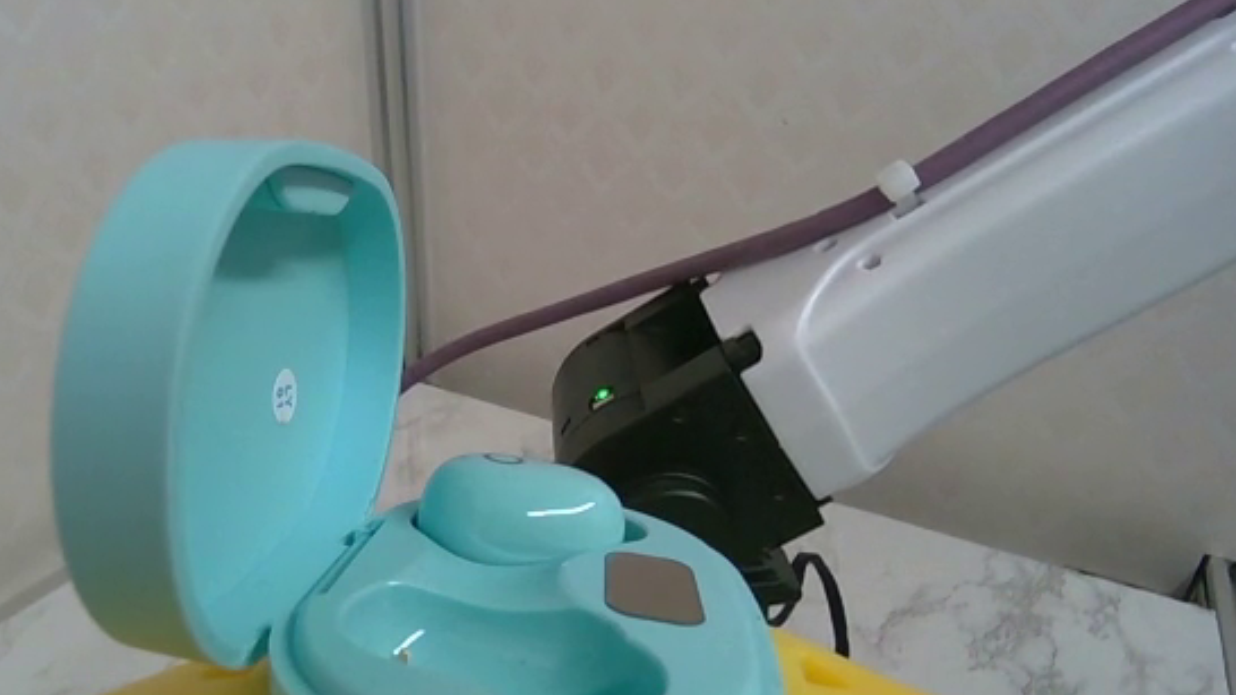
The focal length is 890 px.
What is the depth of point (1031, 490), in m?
0.695
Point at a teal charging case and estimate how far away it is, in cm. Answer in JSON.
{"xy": [528, 682], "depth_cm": 6.8}
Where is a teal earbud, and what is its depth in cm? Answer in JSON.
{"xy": [492, 508], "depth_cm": 8.4}
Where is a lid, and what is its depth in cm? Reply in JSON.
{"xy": [225, 395], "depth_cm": 7.4}
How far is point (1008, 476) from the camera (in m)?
0.701
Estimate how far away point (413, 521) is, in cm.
9.0
